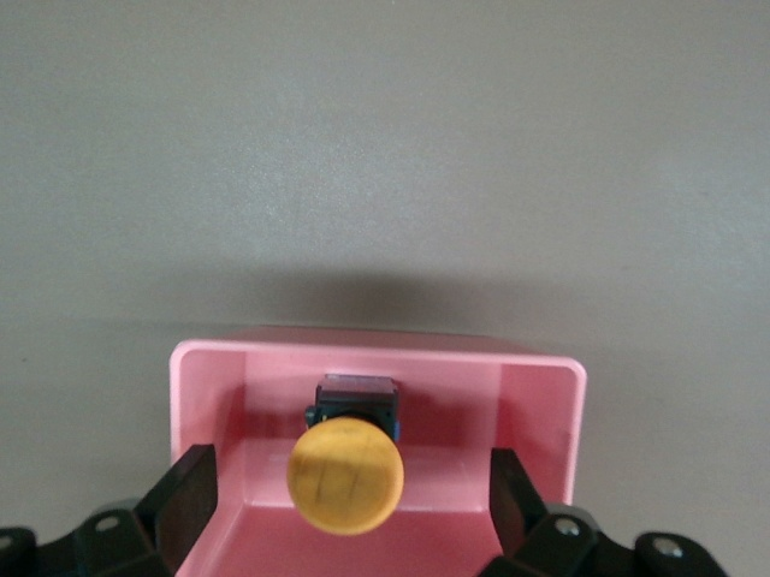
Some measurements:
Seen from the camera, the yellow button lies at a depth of 14.8 cm.
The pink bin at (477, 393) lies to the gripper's right.
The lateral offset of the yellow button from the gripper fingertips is 0.3 cm left.
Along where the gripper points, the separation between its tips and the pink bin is 6.9 cm.
